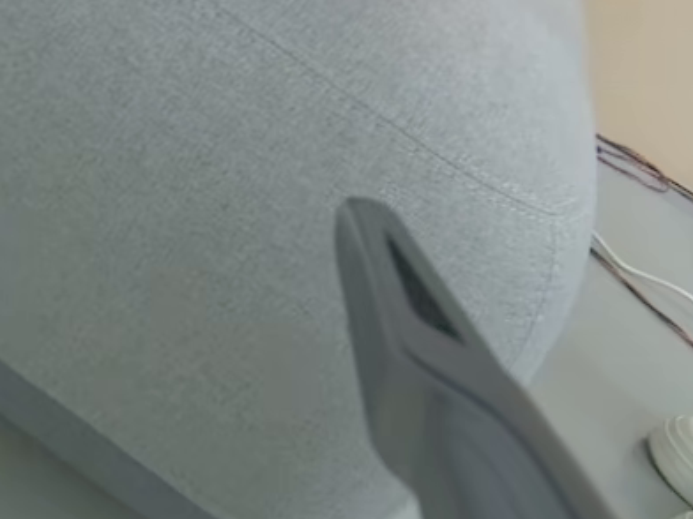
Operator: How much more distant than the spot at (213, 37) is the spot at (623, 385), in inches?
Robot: 26.7
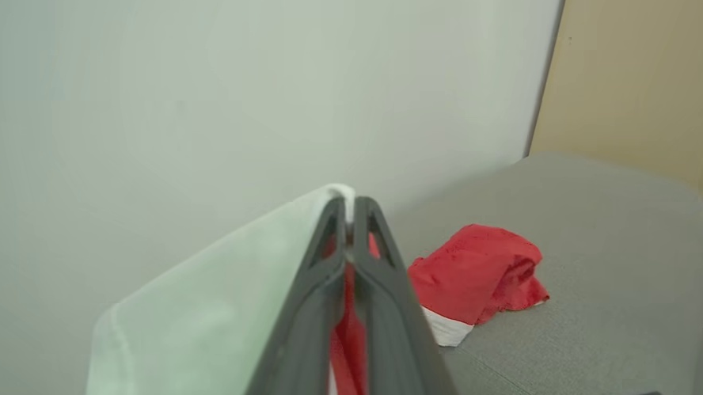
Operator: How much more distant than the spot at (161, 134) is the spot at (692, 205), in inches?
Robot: 17.7
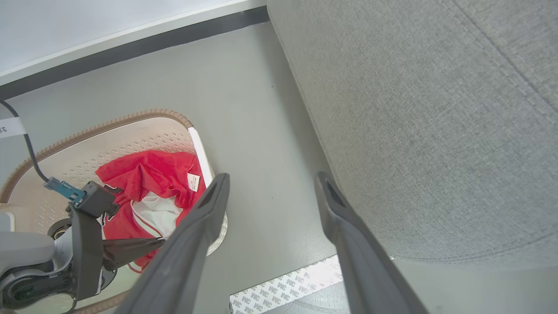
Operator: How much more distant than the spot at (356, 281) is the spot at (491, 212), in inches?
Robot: 2.4
